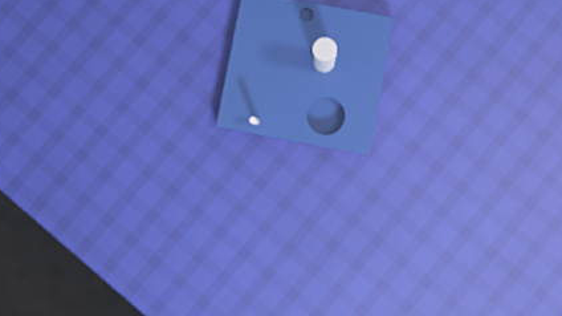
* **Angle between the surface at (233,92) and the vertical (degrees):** 90°
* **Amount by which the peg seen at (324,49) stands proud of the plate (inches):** 2.5 inches
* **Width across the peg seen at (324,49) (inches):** 0.6 inches
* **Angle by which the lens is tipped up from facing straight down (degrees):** 4°
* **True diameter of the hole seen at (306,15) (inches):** 0.4 inches
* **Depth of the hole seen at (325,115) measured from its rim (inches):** 0.4 inches
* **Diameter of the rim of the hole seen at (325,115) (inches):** 1.2 inches
